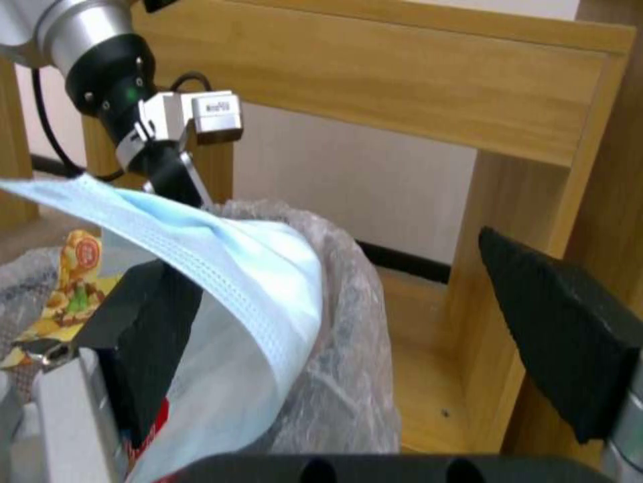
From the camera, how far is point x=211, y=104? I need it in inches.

10.1 in, roughly.

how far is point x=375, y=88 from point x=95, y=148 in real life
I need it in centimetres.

It's about 37.1 cm.

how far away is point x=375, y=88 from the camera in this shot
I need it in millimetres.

It's about 297 mm away.

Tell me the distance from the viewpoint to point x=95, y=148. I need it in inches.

Point x=95, y=148 sits about 16.7 in away.

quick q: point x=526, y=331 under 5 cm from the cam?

Nope

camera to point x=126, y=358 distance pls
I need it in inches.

2.9 in from the camera.

